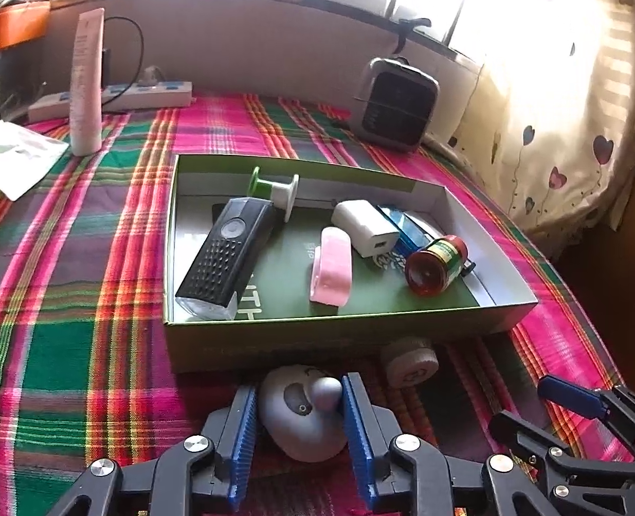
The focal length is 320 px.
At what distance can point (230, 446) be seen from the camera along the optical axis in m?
0.070

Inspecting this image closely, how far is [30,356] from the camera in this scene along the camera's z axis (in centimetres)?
9.8

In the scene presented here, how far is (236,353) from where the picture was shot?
0.119m

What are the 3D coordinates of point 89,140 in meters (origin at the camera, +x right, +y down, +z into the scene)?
(-0.212, -0.122, 0.231)

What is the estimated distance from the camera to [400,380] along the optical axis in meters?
0.141

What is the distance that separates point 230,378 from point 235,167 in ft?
0.490

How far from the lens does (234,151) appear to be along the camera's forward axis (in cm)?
29.7

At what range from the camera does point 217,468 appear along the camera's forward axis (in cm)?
6.4

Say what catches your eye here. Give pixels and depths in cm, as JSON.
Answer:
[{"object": "grey knob", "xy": [304, 425], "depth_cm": 10.1}, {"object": "tan spool", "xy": [410, 363], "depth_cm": 13.4}, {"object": "plaid cloth", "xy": [32, 363], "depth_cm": 9.6}, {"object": "pink clip", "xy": [332, 273], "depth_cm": 16.3}, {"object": "box", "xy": [299, 345], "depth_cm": 12.8}, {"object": "red-capped bottle", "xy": [435, 265], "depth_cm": 19.1}]

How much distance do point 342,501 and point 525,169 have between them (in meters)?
0.662

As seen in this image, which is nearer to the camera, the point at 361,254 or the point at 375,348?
the point at 375,348

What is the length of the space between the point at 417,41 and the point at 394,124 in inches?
11.09

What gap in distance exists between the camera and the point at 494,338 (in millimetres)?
202

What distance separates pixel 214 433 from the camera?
7.8 cm

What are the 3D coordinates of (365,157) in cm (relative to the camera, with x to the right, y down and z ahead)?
(6.1, -12.9, 38.8)

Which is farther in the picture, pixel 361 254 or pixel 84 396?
pixel 361 254
